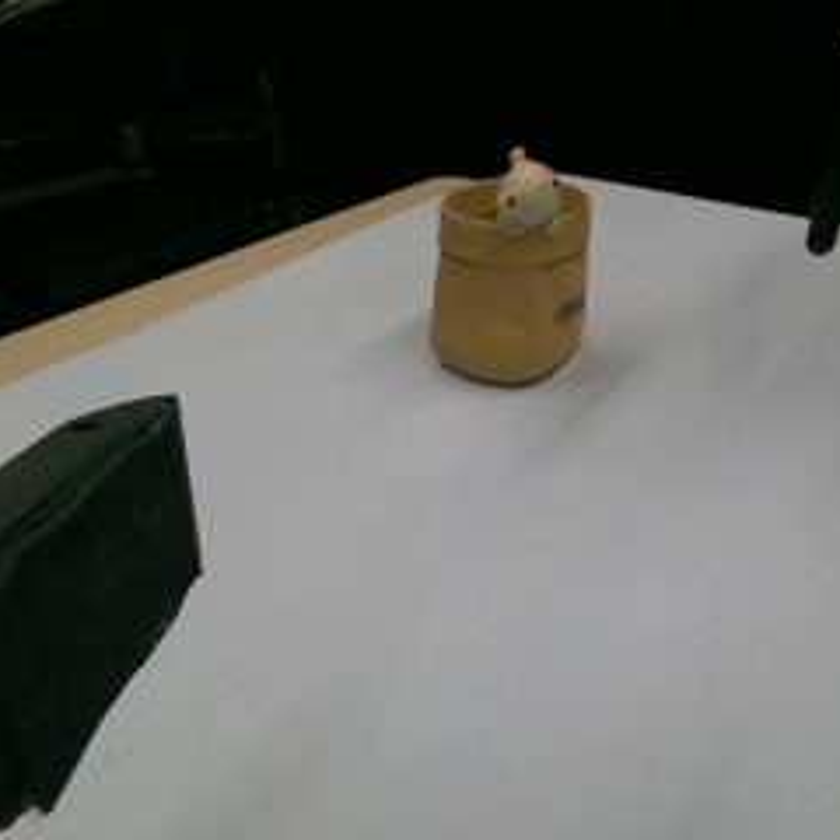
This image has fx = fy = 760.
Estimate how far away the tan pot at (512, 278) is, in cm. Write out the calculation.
True size ≈ 6.7 cm
Edge pixels: (438, 276), (581, 289)
Size in the image = √((581 − 438)² + (289 − 276)²) = 144 px
Distance from the camera = focal length × true size / size in the image = 760 × 6.7 / 144 = 35.4 cm
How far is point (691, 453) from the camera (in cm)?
32.1
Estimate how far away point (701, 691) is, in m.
0.222
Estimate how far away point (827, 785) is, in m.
0.197
